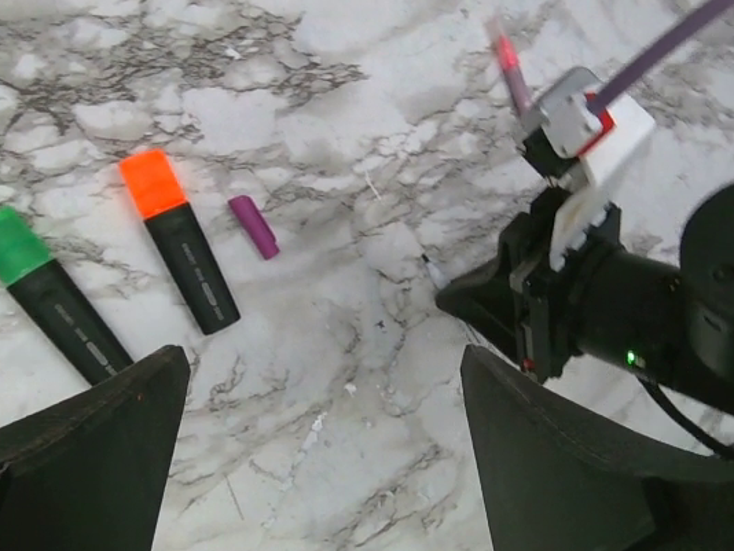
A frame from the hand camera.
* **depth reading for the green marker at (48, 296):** 26.5 centimetres.
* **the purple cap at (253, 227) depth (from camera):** 32.0 centimetres.
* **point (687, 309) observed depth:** 19.4 centimetres.
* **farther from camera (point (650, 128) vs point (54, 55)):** Point (54, 55).
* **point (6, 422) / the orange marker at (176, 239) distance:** 12.7 centimetres.
